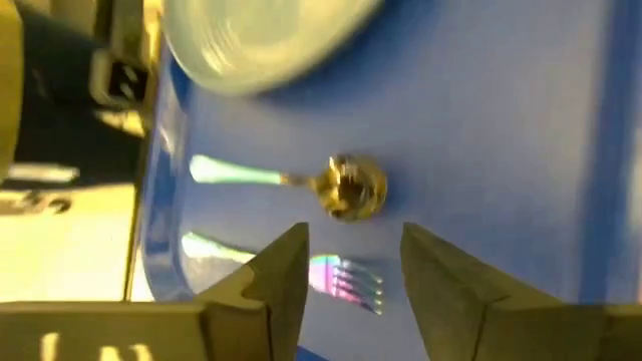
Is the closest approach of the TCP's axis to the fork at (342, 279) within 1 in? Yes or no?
no
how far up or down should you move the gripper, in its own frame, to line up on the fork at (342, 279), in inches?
down by 3.1 in
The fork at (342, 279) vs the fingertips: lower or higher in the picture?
lower
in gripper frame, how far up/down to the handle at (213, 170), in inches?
down by 1.4 in
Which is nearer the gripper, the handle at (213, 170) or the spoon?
the spoon
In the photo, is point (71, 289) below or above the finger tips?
below
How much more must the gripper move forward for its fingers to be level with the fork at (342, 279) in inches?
3.3 in
